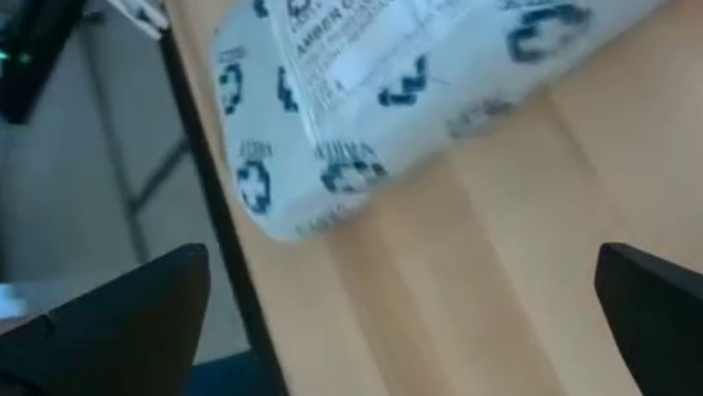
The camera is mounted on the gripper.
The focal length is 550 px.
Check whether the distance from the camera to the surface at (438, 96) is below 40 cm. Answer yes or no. yes
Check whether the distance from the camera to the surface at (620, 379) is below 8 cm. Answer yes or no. no
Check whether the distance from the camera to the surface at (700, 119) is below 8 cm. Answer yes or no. no
